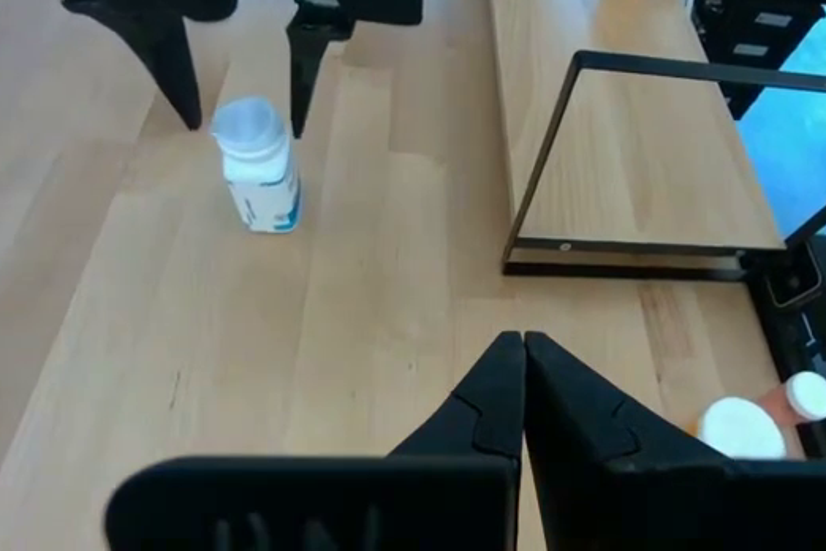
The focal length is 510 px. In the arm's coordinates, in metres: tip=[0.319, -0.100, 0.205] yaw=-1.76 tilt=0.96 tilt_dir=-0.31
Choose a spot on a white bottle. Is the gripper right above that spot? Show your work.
White bottle: pixel (250, 132)
Going straight down, the gripper lands at: (429, 518)
Gap right in the picture ≈ -0.124 m
Gap up in the picture ≈ 0.189 m
Picture right, in the arm's axes = (cos(yaw), sin(yaw)) = (cos(-1.76), sin(-1.76)) = (-0.188, -0.982)
Picture up, in the arm's axes = (-sin(yaw), cos(yaw)) = (0.982, -0.188)
Move = gap right × picture right + gap up × picture up = -0.124 × (-0.188, -0.982) + 0.189 × (0.982, -0.188) = (0.209, 0.086) m
Goal = tip + move = (0.319, -0.100) + (0.209, 0.086) = (0.528, -0.014) m
Distance to move = √(0.209² + 0.086²) = 0.226 m
Lined up (within 0.02 m)? 0.226 ≥ 0.02, so no
